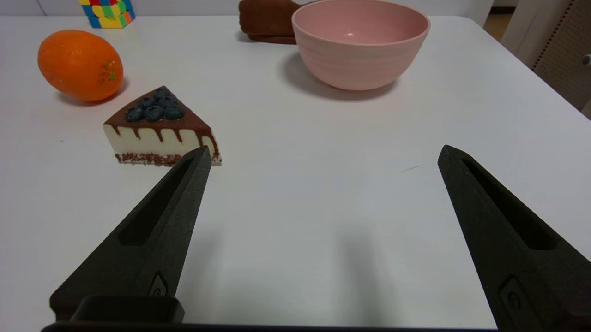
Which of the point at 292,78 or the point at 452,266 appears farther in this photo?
the point at 292,78

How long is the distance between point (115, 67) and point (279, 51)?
0.220 m

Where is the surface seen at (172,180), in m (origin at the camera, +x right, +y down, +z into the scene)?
(-0.040, 0.004, 0.096)

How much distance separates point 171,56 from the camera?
1.439 feet

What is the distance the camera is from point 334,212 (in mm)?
229

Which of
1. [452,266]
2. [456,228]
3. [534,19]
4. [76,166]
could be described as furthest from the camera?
[534,19]

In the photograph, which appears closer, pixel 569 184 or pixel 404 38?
pixel 569 184

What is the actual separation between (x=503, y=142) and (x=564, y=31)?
4.541 feet

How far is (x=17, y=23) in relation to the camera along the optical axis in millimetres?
552

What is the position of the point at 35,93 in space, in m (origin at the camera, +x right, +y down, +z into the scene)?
(-0.325, -0.092, 0.367)

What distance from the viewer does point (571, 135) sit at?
0.294 meters

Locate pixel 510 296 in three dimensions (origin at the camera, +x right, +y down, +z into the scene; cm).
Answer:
(5.3, 3.2, 7.5)

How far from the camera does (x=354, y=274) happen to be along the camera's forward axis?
0.633 ft

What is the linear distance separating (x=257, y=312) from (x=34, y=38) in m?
0.607

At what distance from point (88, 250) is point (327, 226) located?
16.9cm

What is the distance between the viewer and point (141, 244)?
81mm

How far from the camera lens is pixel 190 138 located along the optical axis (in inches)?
9.54

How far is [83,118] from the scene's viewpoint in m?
0.325

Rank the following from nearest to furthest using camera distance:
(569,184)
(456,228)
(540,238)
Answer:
(540,238)
(456,228)
(569,184)

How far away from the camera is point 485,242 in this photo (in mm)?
87

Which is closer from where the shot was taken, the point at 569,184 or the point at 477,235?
the point at 477,235

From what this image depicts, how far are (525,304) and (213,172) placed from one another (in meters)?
0.232

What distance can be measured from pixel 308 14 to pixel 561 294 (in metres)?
0.368
